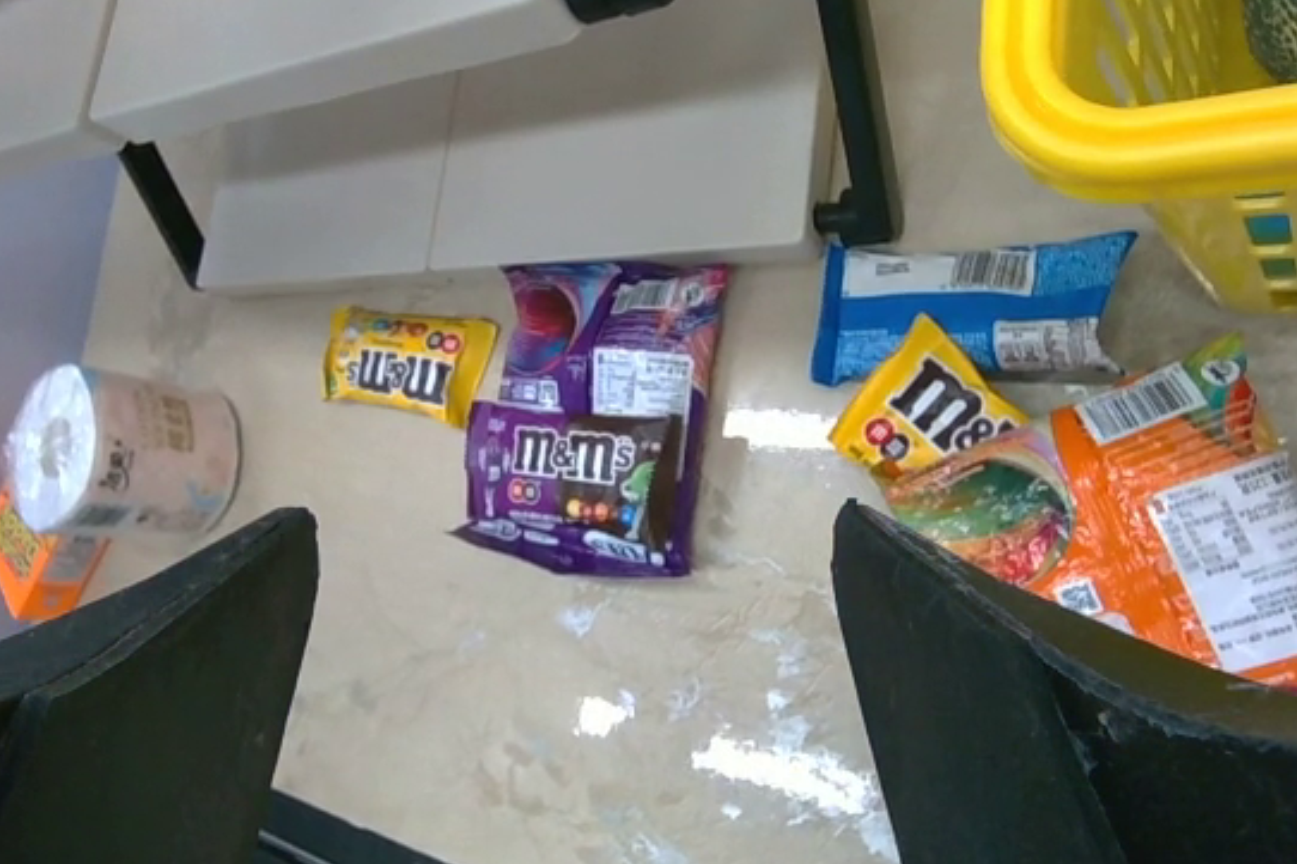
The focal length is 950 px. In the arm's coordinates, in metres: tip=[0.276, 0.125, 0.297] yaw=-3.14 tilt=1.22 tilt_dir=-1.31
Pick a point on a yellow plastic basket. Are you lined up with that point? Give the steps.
Yellow plastic basket: at (1125, 89)
Spot straight below the gripper: (987, 600)
Offset right in the image ≈ 0.081 m
Offset up in the image ≈ 0.097 m
Image right, in the arm's axes = (cos(yaw), sin(yaw)) = (cos(-3.14), sin(-3.14)) = (-1.000, -0.002)
Image up, in the arm's axes = (-sin(yaw), cos(yaw)) = (0.002, -1.000)
Move = offset right × image right + offset up × image up = 0.081 × (-1.000, -0.002) + 0.097 × (0.002, -1.000) = (-0.081, -0.097) m
New position = tip + move = (0.276, 0.125) + (-0.081, -0.097) = (0.195, 0.028) m
Length of the move = √((-0.081)² + (-0.097)²) = 0.126 m
Lined up (within 0.02 m)? 0.126 ≥ 0.02, so no
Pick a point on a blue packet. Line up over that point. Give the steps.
Blue packet: at (1025, 307)
Spot straight below the gripper: (987, 600)
Offset right in the image ≈ 0.032 m
Offset up in the image ≈ 0.107 m
Image right, in the arm's axes = (cos(yaw), sin(yaw)) = (cos(-3.14), sin(-3.14)) = (-1.000, -0.002)
Image up, in the arm's axes = (-sin(yaw), cos(yaw)) = (0.002, -1.000)
Move = offset right × image right + offset up × image up = 0.032 × (-1.000, -0.002) + 0.107 × (0.002, -1.000) = (-0.032, -0.107) m
New position = tip + move = (0.276, 0.125) + (-0.032, -0.107) = (0.244, 0.018) m
Length of the move = √((-0.032)² + (-0.107)²) = 0.112 m
Lined up before moving (within 0.02 m)? 0.112 ≥ 0.02, so no
